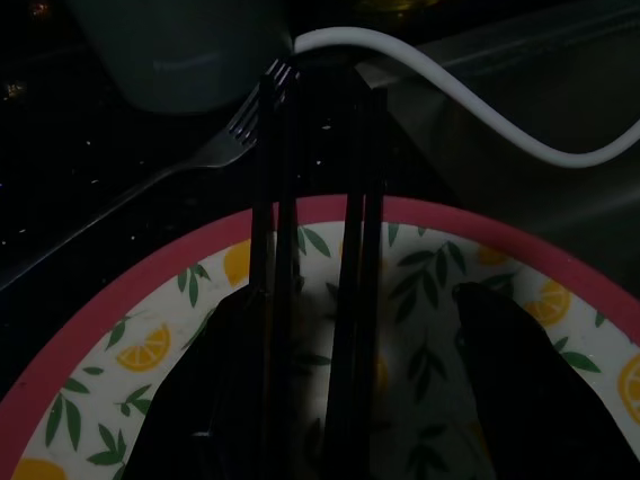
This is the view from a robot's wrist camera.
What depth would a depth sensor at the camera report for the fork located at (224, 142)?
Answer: approximately 22.5 centimetres
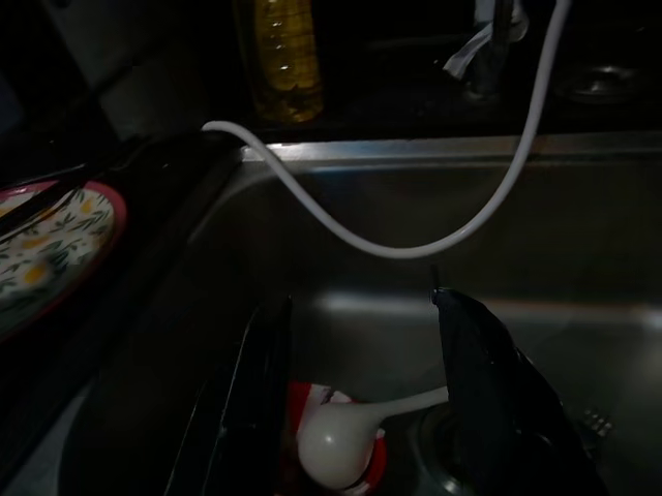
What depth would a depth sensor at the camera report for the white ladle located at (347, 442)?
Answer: approximately 34.2 centimetres
